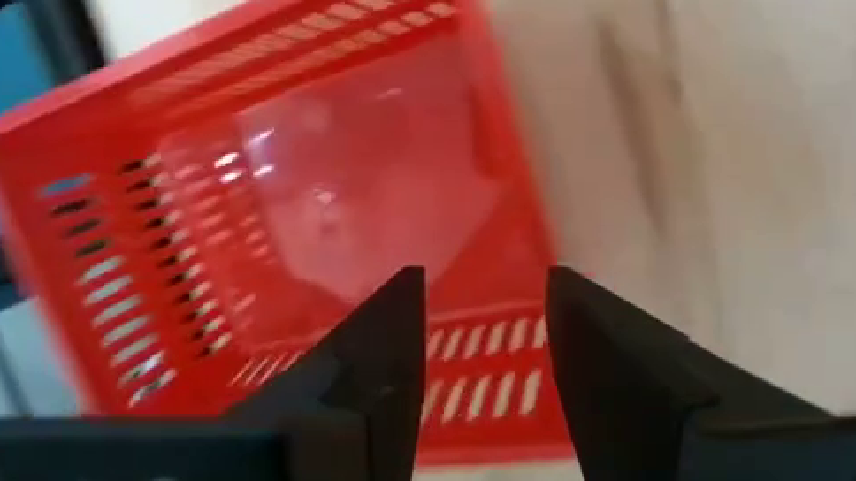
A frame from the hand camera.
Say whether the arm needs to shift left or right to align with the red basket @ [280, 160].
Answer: left
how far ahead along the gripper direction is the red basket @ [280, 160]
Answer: 0.088m
